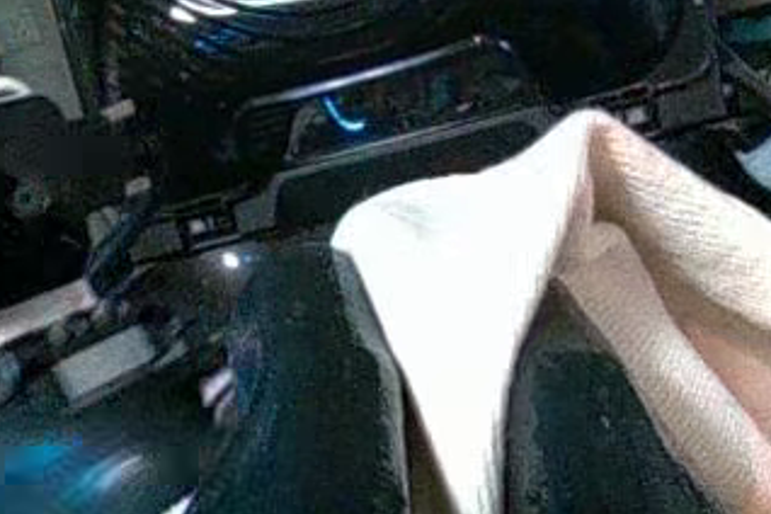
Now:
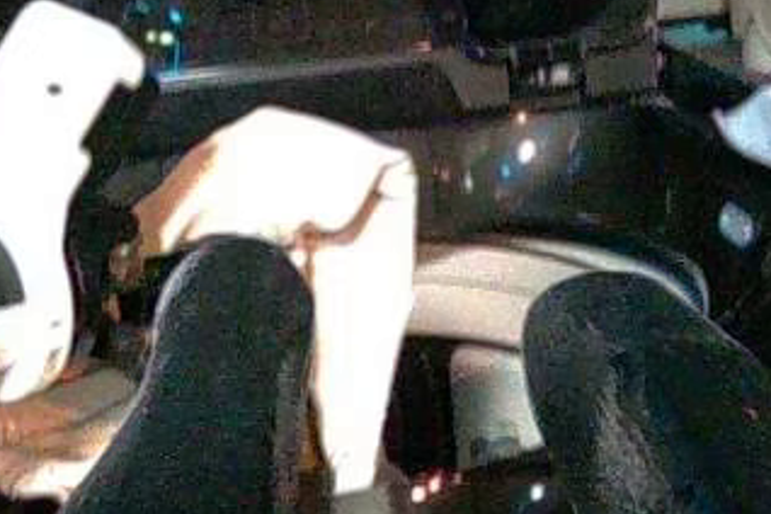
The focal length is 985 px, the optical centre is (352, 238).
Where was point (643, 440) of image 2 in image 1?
on the gripper
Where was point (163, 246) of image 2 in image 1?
hidden
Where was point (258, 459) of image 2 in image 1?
on the gripper
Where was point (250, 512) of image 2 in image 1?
on the gripper
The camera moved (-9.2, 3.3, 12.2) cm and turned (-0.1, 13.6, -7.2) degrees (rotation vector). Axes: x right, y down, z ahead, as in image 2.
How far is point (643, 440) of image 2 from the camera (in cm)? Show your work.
Same point in image 1: it moves with the camera, so can't triangulate
Depth ≈ 7.6 cm
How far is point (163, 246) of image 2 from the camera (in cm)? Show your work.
Same point in image 1: hidden, so can't triangulate
Depth ≈ 36.5 cm
